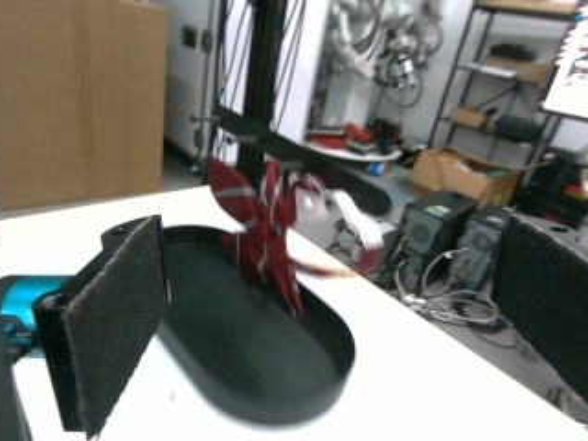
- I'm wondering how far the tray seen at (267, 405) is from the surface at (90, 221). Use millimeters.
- That's roughly 383mm.
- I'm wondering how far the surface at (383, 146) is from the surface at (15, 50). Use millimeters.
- That's roughly 2468mm.
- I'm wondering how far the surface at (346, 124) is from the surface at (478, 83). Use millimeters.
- That's roughly 1068mm.
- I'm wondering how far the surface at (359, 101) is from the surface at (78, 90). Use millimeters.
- That's roughly 2108mm.
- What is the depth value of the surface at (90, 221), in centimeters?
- Around 55.0cm.
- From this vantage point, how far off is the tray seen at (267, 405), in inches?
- I'd estimate 12.2in.
